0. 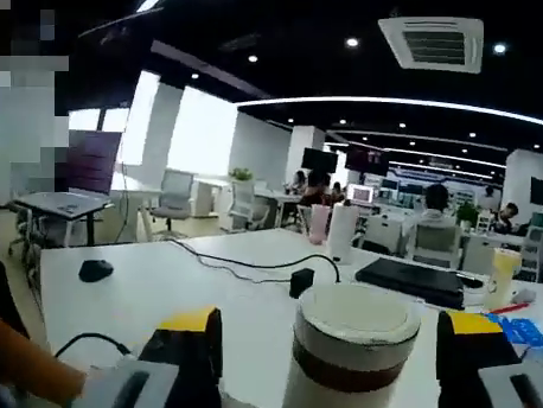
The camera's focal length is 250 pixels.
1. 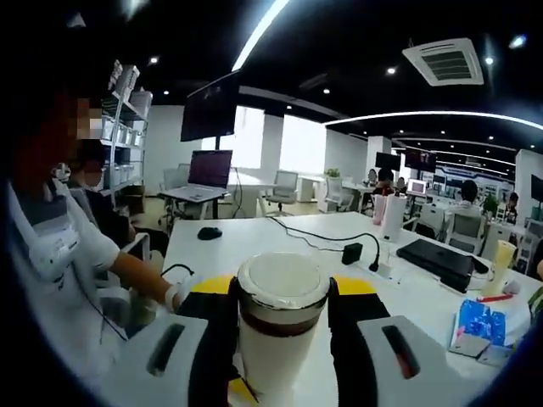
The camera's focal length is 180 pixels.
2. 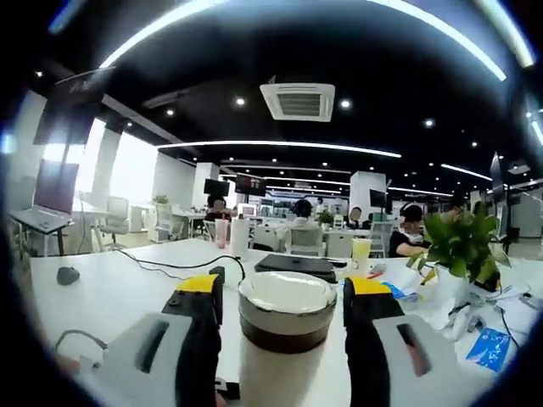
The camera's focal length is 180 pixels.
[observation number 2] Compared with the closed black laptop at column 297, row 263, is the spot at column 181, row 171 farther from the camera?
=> Yes
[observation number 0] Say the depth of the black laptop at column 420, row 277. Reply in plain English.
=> About 0.66 m from the camera.
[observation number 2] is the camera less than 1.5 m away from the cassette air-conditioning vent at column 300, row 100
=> No
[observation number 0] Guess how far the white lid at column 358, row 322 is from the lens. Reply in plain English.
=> The white lid at column 358, row 322 sits about 0.09 m away.
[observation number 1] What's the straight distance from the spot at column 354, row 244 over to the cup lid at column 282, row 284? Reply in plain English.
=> About 0.52 m.
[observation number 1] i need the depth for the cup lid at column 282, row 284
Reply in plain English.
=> About 0.09 m from the camera.
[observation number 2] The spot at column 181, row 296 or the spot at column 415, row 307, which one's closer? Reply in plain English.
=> The spot at column 181, row 296 is nearer the lens.
